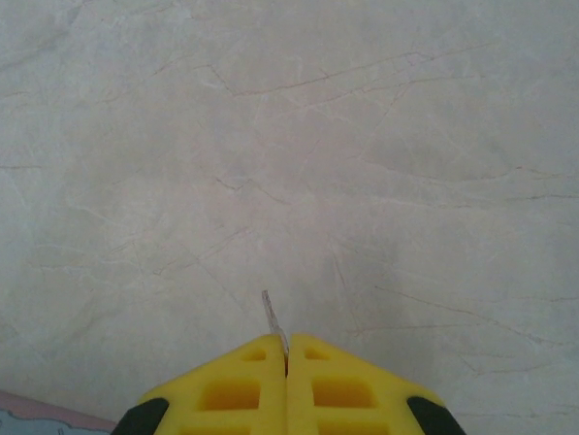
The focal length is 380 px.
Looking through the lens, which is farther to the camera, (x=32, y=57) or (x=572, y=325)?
(x=32, y=57)

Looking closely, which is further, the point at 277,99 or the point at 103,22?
the point at 103,22

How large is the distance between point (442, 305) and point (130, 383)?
12.2cm

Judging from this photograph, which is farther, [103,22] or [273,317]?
[103,22]

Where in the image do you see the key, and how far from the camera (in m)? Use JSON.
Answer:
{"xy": [274, 320], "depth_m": 0.141}

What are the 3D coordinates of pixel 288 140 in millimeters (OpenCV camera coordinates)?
(0, -30, 150)

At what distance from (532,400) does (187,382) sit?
0.380 feet

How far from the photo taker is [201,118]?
15.8 centimetres

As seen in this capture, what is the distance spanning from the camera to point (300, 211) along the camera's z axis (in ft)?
0.48

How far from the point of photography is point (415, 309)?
13.4 cm

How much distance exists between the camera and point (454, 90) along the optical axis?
0.14 m

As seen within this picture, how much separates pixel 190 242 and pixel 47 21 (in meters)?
0.13

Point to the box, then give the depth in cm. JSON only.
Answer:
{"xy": [32, 419], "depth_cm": 15.0}

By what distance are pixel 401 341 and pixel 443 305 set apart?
1.9 cm

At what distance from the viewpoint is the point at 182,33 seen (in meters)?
0.17

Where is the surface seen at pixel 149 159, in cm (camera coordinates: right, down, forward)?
(-5.9, -2.5, 16.0)

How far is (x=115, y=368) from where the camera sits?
150 millimetres

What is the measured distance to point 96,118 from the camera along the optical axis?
0.17 m

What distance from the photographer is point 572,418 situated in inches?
4.82
